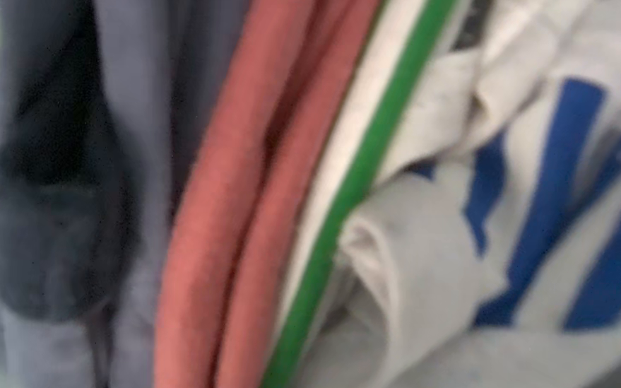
Q1. From where this photo was taken, how far away is the spot at (376,39), in inches?
A1. 2.5 in.

Q2. From where this photo was taken, how far away is the spot at (44,73), in inches?
A2. 2.2 in.

Q3. From where this photo was taken, how far away is the spot at (323,131), in inches?
A3. 2.5 in.

Q4. From where this photo was taken, how far away is the spot at (362,96), in inches?
A4. 2.5 in.

Q5. From where this photo was taken, how far away is the spot at (480,20), in inches?
A5. 2.7 in.

Q6. From where this photo was taken, how far away is the spot at (526,96), in inches?
A6. 2.7 in.

Q7. Let me know the depth of the spot at (474,65). Answer in inches.
A7. 2.7 in.

